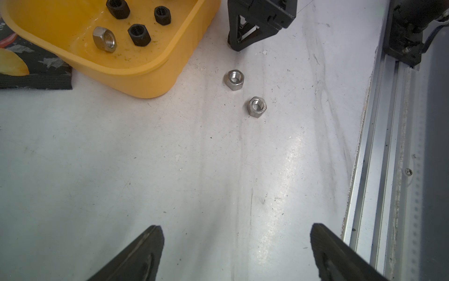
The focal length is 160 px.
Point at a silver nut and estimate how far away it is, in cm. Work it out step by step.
Location: (105, 39)
Endpoints: (101, 49), (107, 29)
Apparent span = √((107 − 101)² + (49 − 29)²) = 21 px
Actual span ≈ 2.4 cm
Distance from the camera = focal length × actual span ÷ apparent span = 160 × 2.4 ÷ 21 = 18.3 cm
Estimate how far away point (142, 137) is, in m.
0.190
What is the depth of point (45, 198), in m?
0.161
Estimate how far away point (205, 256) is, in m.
0.171
